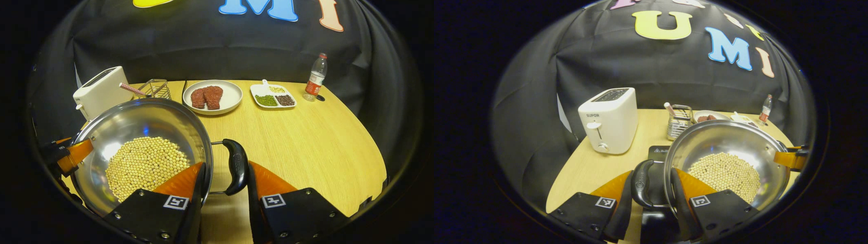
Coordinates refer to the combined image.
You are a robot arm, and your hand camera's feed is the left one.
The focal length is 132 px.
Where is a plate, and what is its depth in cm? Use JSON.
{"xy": [229, 100], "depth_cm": 46.7}
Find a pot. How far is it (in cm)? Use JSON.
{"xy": [143, 138], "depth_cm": 22.6}
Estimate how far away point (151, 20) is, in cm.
39.1
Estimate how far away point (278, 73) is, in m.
0.576
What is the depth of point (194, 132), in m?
0.186
